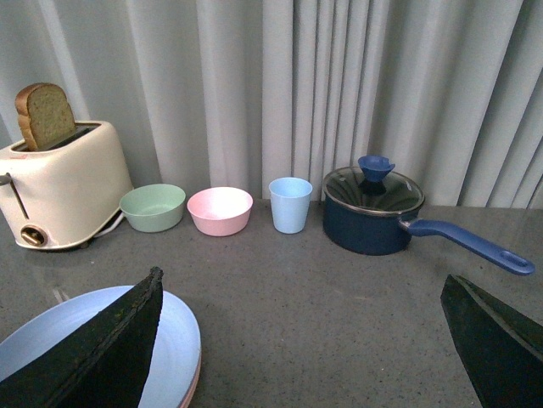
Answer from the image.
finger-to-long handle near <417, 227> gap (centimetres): 44.6
